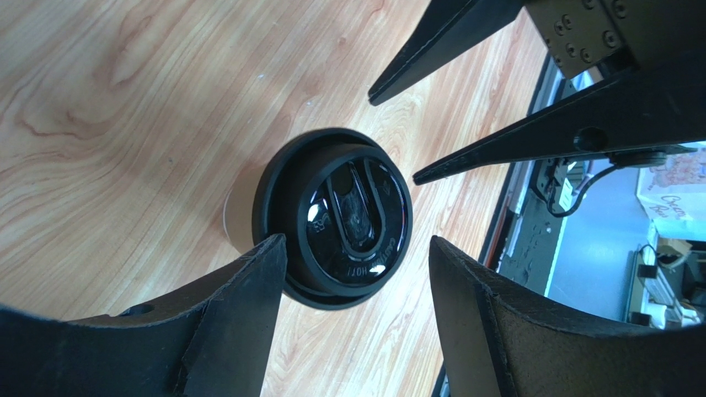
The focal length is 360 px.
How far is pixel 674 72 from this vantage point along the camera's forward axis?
0.09 m

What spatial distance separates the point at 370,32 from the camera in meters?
0.31

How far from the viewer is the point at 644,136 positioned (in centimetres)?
9.6

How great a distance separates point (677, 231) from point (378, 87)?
0.96m

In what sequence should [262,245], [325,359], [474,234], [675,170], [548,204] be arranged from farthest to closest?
1. [675,170]
2. [548,204]
3. [474,234]
4. [325,359]
5. [262,245]

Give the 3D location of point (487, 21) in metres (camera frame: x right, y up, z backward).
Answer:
(0.052, 0.072, -0.143)

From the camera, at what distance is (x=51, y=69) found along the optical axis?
0.18 meters

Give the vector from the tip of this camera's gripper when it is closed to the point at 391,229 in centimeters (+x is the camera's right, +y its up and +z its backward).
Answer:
(1.7, 0.5, -3.1)

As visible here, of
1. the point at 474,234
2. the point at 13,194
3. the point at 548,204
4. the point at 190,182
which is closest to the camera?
the point at 13,194

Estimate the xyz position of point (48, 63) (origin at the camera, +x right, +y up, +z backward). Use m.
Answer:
(-0.156, 0.070, -0.179)

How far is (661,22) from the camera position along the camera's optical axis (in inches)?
3.77

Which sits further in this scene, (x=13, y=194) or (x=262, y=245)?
(x=13, y=194)

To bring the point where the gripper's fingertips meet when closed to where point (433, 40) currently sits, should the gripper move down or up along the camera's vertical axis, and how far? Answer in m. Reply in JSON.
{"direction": "up", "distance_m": 0.080}

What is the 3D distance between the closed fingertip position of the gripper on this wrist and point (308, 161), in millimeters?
44

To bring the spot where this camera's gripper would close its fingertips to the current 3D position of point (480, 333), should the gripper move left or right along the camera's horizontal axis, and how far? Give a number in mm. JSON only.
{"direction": "right", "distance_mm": 30}

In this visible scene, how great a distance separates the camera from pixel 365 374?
30.2 cm

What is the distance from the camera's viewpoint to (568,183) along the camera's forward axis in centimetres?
52.5

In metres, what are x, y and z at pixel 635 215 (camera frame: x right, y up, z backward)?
(0.583, -0.029, -0.745)

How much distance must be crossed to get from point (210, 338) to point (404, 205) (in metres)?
0.13

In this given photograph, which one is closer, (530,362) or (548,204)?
(530,362)

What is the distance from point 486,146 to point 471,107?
0.947 feet

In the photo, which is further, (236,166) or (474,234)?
(474,234)

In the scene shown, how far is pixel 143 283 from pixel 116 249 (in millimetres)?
24

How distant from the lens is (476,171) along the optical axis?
0.40m

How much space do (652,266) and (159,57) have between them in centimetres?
95.0

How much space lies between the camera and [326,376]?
278 mm

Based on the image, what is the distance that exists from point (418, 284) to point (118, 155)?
26.3 centimetres
